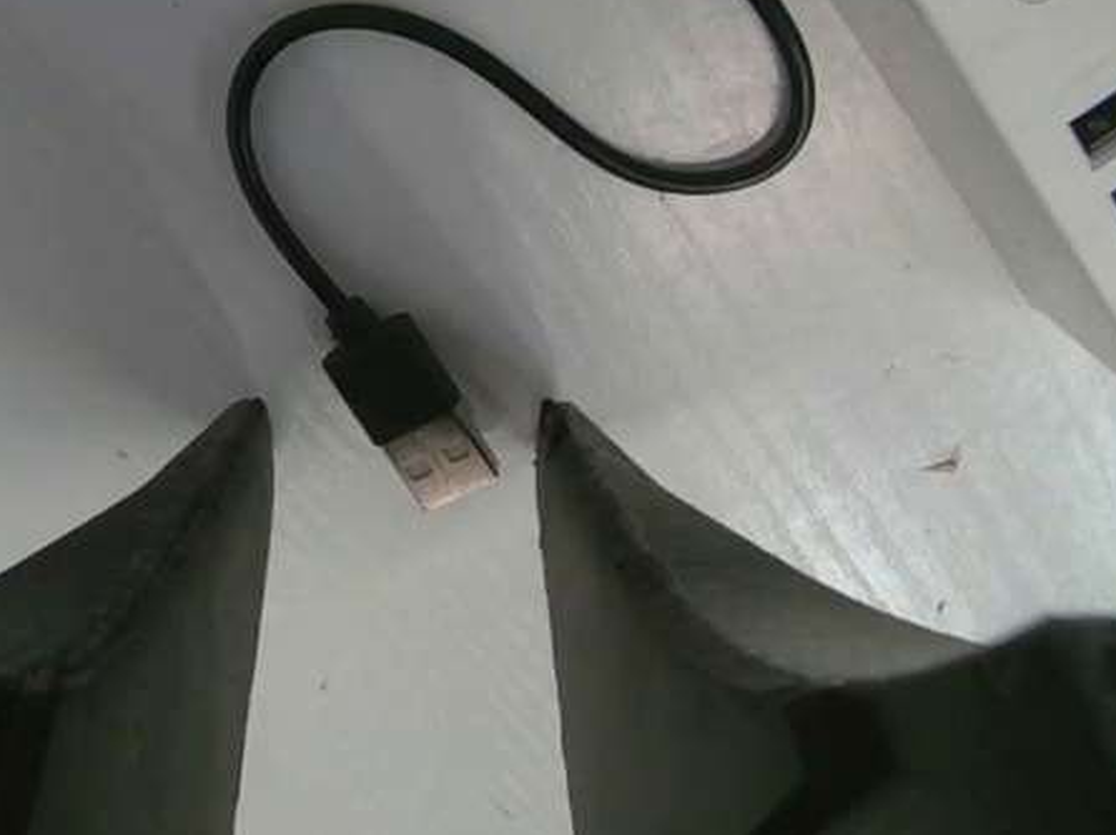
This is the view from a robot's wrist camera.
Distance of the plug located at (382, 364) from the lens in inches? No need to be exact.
Around 6 in.

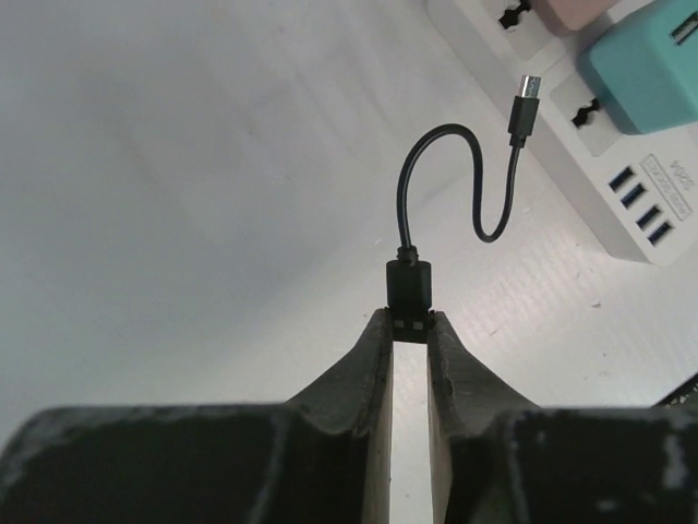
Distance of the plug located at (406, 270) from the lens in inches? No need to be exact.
Around 5 in.

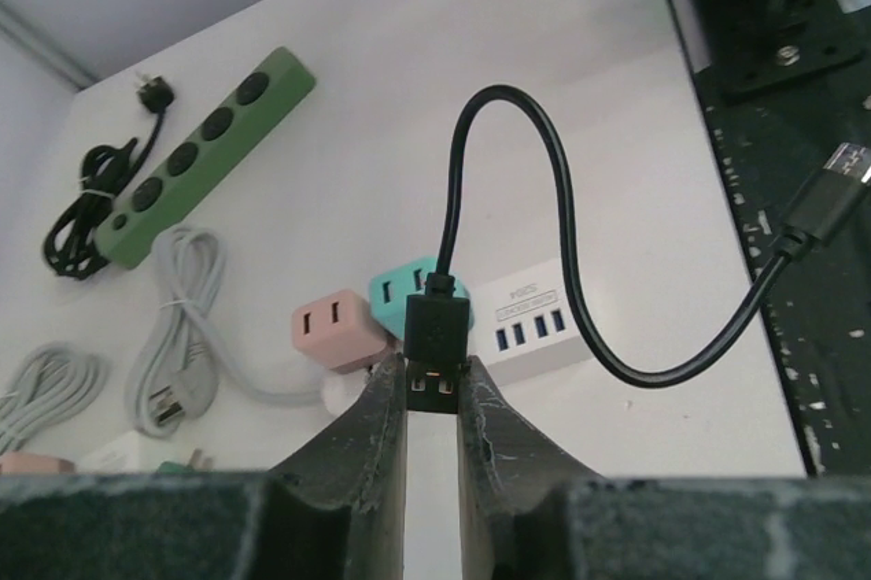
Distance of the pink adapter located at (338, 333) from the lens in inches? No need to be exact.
Around 12 in.

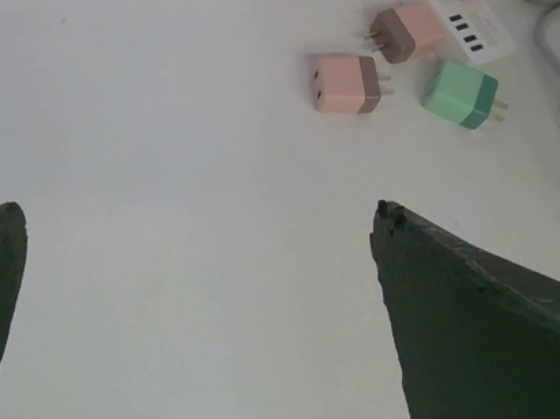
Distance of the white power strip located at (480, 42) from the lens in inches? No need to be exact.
Around 19 in.

